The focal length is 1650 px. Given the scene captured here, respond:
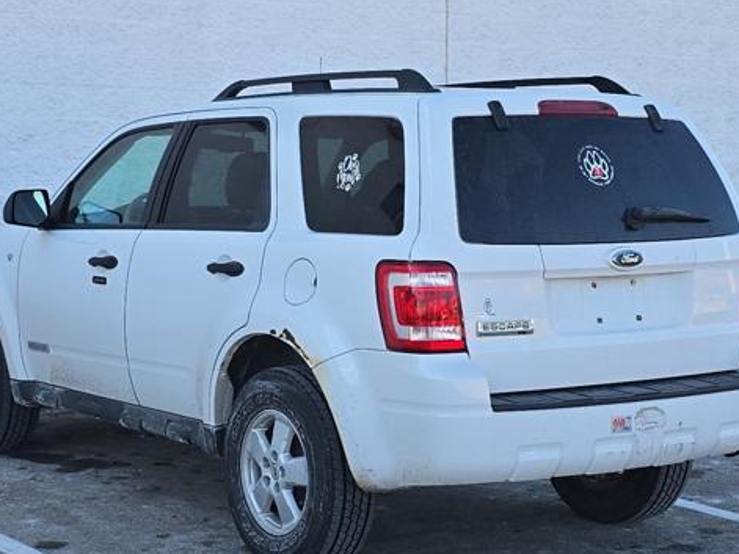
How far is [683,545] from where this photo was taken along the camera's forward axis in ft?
22.3

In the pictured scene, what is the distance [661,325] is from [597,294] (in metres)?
0.33

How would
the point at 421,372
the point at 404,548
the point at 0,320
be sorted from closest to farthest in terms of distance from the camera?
the point at 421,372, the point at 404,548, the point at 0,320

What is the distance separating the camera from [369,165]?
6133mm

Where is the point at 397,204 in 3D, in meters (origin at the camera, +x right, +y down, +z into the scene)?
(0.10, -0.26, 5.92)

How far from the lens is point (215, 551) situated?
6.61 m

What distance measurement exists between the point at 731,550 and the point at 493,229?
1870mm

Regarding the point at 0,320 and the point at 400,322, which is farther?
the point at 0,320

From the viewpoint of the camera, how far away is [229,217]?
6708 mm

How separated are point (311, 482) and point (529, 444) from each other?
2.71 ft

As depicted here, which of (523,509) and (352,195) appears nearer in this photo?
(352,195)

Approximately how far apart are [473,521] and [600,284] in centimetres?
162

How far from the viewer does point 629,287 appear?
6089mm

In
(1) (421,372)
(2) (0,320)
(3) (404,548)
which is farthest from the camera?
(2) (0,320)

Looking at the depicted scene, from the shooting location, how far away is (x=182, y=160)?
7145mm

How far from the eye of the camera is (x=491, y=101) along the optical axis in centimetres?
609

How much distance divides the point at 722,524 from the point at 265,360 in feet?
7.17

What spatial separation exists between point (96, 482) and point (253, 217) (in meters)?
2.05

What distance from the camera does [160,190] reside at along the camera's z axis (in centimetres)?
719

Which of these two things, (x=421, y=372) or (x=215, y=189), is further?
(x=215, y=189)

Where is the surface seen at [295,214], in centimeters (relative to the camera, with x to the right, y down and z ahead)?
(-28, -24, 634)

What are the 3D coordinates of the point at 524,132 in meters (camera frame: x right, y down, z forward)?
(0.57, -0.53, 6.08)

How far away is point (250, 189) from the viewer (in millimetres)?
6664
